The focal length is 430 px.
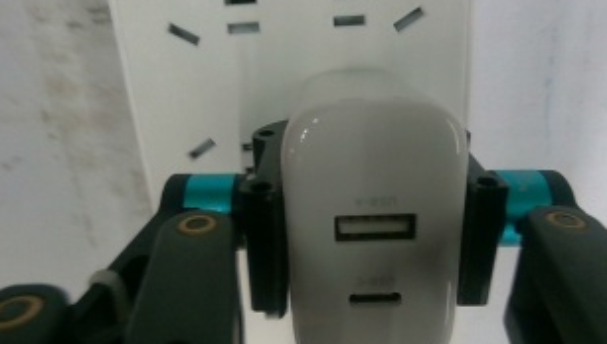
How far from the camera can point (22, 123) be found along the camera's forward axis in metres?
0.140

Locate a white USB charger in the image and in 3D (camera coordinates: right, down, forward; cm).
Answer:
(368, 230), at (1.3, 1.1, 8.2)

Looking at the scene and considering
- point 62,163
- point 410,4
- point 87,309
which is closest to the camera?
point 87,309

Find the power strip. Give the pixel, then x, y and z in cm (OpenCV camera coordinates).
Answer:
(299, 32), at (-0.1, -3.3, 10.3)

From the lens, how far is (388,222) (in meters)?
0.081

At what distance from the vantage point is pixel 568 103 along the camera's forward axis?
0.137 metres

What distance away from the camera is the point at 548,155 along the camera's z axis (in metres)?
0.142

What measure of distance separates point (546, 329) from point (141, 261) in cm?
7.0

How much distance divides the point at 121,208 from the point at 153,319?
0.103 m

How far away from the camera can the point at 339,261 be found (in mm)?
84

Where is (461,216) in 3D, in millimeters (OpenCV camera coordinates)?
(30, 9, 81)

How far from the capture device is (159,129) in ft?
0.363

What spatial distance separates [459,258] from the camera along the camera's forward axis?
85 mm

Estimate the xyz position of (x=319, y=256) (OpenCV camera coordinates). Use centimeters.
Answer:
(0.3, 1.6, 8.4)

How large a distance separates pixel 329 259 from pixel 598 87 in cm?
11.3

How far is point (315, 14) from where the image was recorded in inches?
3.99

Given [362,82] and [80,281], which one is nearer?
[362,82]

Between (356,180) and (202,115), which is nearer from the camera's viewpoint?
(356,180)
